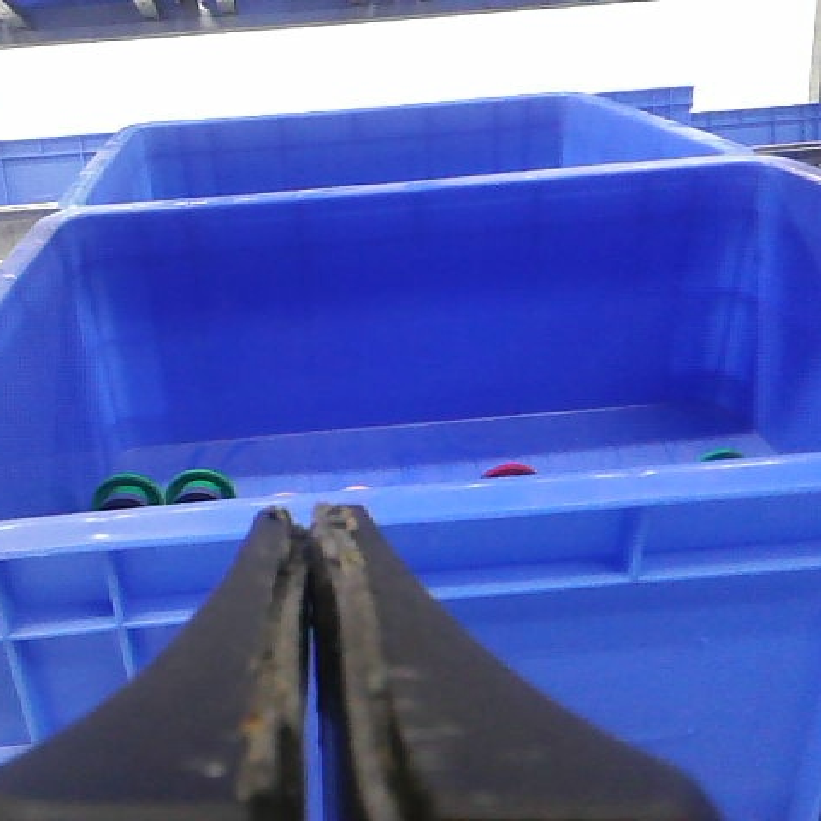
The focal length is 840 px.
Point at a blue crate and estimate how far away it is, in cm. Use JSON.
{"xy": [288, 153], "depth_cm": 79.6}
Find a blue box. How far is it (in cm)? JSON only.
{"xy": [602, 325], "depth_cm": 53.1}
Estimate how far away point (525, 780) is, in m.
0.055
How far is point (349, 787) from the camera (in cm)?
7.5
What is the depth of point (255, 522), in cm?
11.2
